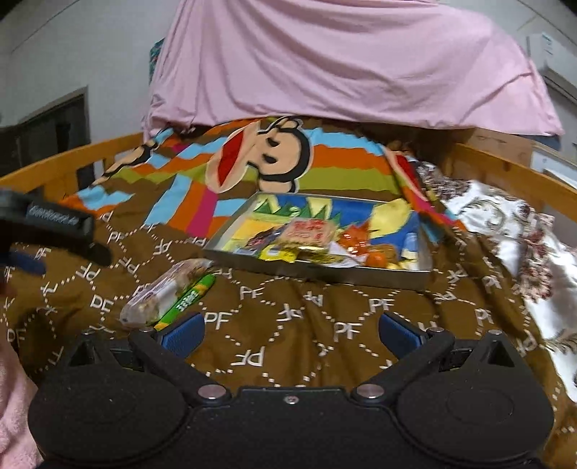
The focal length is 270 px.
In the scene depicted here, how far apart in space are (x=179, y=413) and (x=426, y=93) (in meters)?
0.913

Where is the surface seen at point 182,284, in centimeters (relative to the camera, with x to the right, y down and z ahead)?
(-13.8, 4.4, 31.8)

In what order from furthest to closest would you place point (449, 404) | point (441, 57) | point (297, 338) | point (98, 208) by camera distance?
1. point (441, 57)
2. point (98, 208)
3. point (297, 338)
4. point (449, 404)

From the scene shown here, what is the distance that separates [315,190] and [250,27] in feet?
2.494

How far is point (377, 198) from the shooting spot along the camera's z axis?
60.6cm

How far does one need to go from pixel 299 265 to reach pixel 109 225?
1.144ft

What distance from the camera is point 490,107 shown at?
1.913 ft

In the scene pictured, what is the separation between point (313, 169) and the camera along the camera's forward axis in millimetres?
685

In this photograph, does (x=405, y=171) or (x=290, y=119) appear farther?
(x=290, y=119)

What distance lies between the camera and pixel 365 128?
0.806m

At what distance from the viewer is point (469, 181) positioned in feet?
1.810

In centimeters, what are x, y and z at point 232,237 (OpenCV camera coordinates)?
(-11.3, -2.1, 50.5)

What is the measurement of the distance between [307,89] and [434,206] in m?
0.559

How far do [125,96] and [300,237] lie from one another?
1359mm

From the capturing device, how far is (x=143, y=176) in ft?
2.026

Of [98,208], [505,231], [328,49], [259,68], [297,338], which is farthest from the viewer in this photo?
[259,68]

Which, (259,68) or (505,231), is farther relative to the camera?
(259,68)

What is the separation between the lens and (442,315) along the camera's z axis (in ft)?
0.930

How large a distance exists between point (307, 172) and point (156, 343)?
0.650m

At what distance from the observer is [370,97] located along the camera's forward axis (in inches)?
28.65

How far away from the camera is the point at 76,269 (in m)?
0.292

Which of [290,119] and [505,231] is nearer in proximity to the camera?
[505,231]

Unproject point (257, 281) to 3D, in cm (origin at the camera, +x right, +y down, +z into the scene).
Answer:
(-5.0, 4.7, 38.4)
